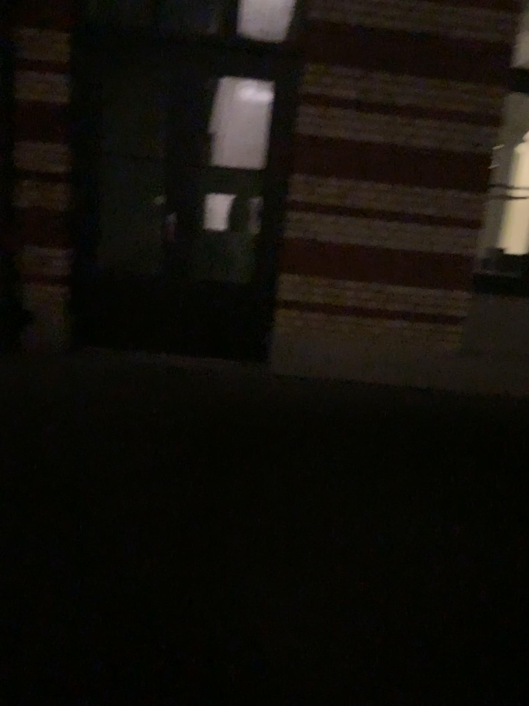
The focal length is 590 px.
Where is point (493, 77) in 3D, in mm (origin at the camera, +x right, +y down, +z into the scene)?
(1705, -1988, 4383)

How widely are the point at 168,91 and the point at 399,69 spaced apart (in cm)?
175

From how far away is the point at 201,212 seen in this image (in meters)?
4.81

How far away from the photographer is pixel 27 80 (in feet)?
14.0

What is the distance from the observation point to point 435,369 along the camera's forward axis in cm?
492

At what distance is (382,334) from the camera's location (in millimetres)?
4852

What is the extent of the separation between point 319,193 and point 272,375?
149 centimetres

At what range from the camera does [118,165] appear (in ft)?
15.4

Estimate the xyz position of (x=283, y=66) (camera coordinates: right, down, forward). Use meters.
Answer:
(0.15, -2.12, 4.48)

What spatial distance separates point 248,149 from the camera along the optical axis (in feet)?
15.5

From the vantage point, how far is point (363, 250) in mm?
4684

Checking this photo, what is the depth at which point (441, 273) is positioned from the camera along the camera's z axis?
4734 mm

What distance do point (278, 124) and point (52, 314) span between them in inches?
92.2

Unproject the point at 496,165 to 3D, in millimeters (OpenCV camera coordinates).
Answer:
(1792, -1384, 4551)

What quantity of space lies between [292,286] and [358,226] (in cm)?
70

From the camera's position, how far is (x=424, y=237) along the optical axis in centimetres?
466
